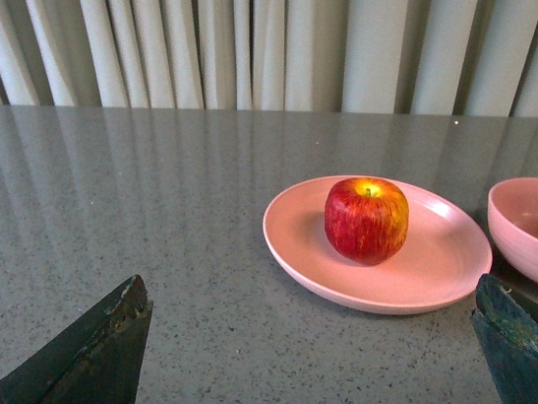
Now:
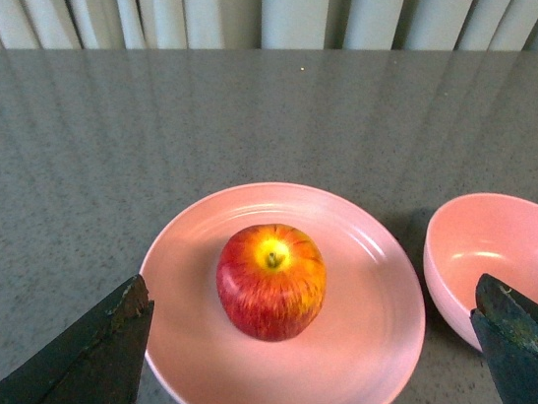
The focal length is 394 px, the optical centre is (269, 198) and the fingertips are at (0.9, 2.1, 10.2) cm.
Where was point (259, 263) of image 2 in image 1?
[359, 192]
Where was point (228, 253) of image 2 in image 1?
[336, 187]
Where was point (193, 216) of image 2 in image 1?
[300, 190]
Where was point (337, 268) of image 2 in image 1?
[416, 233]
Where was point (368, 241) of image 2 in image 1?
[441, 216]
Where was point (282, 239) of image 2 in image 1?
[375, 182]
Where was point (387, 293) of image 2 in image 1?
[458, 250]
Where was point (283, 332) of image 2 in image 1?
[377, 243]
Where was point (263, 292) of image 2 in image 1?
[363, 204]
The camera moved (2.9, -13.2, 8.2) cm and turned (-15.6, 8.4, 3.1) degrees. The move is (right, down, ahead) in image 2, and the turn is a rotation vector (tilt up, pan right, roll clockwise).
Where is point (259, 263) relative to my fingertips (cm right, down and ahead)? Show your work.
Same point in image 1: (359, 192)
Lens distortion: small
Without the rotation = (359, 192) rotated by (15.6, -8.4, -3.1) degrees = (299, 79)
Parallax in y = 79 - 263 = -184 px
Pixels from centre = 79 - 198 = -119 px
Depth = (focal length × move down - pixels from centre × move ahead) / parallax = (394 × (-13.2) - (-119) × 8.2) / (-184) = (-5200.8 - (-975.8)) / (-184) = -4225 / (-184) = 23.0 cm
Right of the camera = (x - centre x) × depth / focal length = (259 - 269) × 23.0 / 394 = -0.6 cm
Down from the camera = (y - centre y) × depth / focal length = (263 - 198) × 23.0 / 394 = 3.8 cm
Offset = (right, down, depth) - fingertips = (-0.6, 3.8, 23.0) - (0.9, 2.1, 10.2) = (-1.5, 1.7, 12.8) cm
Between the fingers? no
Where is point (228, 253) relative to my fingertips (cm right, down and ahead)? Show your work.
Same point in image 1: (336, 187)
Lens distortion: small
Without the rotation = (336, 187) rotated by (15.6, -8.4, -3.1) degrees = (275, 75)
Parallax in y = 75 - 253 = -178 px
Pixels from centre = 75 - 198 = -123 px
Depth = (focal length × move down - pixels from centre × move ahead) / parallax = (394 × (-13.2) - (-123) × 8.2) / (-178) = (-5200.8 - (-1008.6)) / (-178) = -4192.2 / (-178) = 23.6 cm
Right of the camera = (x - centre x) × depth / focal length = (228 - 269) × 23.6 / 394 = -2.5 cm
Down from the camera = (y - centre y) × depth / focal length = (253 - 198) × 23.6 / 394 = 3.3 cm
Offset = (right, down, depth) - fingertips = (-2.5, 3.3, 23.6) - (0.9, 2.1, 10.2) = (-3.4, 1.2, 13.4) cm
Between the fingers? no
